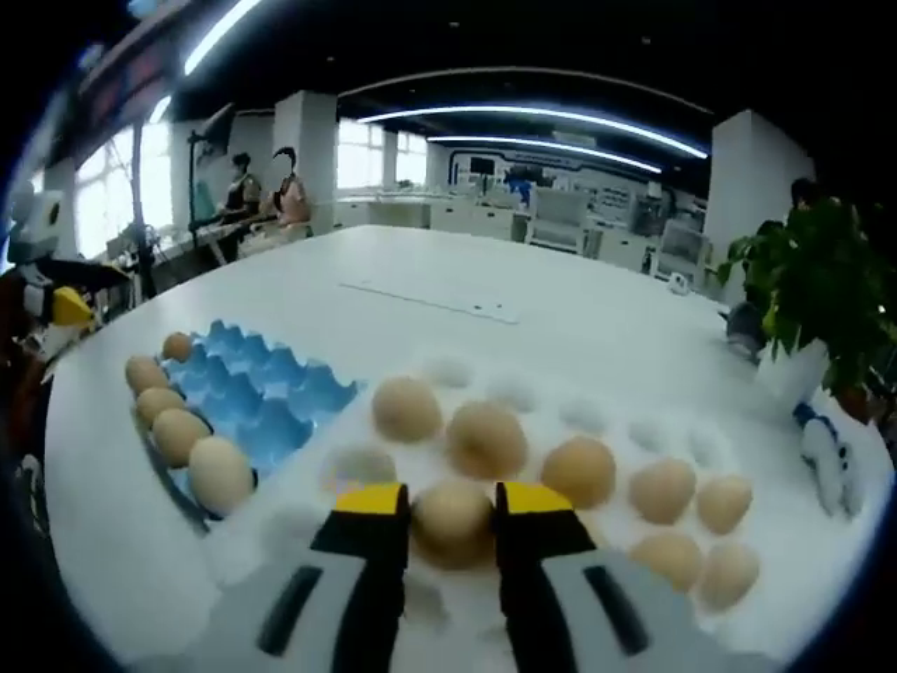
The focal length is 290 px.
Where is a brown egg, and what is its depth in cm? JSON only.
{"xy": [487, 440], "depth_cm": 14.1}
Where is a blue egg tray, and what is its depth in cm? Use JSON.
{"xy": [259, 398], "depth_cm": 17.5}
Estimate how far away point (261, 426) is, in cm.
15.8
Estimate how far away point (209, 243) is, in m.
1.422
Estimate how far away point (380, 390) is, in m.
0.168
